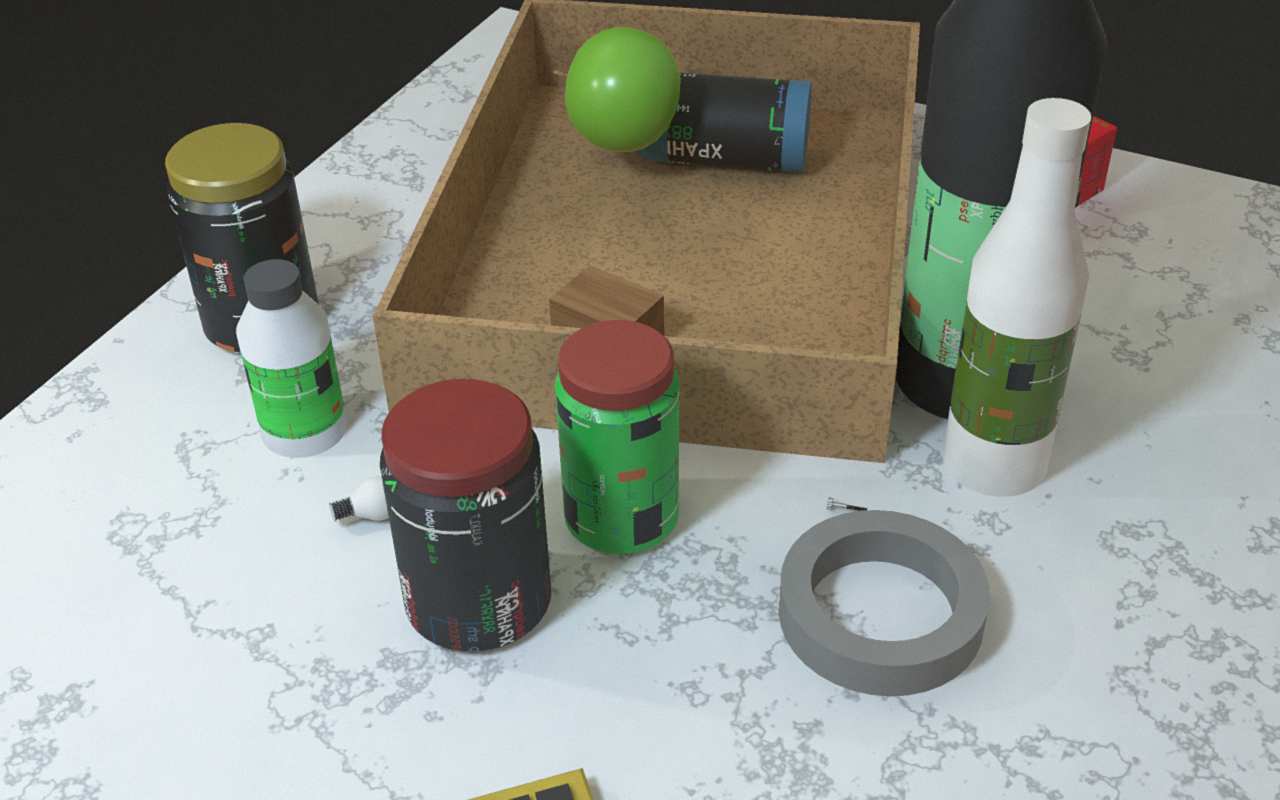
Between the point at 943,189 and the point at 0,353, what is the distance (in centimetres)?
169.8

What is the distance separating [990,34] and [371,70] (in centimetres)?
211.7

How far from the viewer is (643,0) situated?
9.614 feet

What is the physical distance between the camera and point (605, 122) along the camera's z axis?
1.028m

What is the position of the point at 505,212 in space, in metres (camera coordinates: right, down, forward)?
(-0.095, -0.133, 1.095)

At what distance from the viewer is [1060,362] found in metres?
0.819

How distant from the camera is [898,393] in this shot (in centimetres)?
94.5

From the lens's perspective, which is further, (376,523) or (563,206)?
(563,206)

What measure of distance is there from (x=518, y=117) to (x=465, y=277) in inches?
7.58

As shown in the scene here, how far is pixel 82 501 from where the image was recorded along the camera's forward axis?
886mm

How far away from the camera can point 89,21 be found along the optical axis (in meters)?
2.904

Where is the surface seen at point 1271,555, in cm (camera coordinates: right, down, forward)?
(34.4, 8.5, 84.0)

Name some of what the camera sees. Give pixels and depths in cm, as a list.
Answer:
- bulb (362,502): 85.5 cm
- jar (618,436): 78.3 cm

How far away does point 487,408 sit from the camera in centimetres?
74.8

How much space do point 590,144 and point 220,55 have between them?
184.0 centimetres

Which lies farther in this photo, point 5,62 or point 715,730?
point 5,62

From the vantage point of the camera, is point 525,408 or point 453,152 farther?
point 453,152

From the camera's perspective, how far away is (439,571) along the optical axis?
753mm
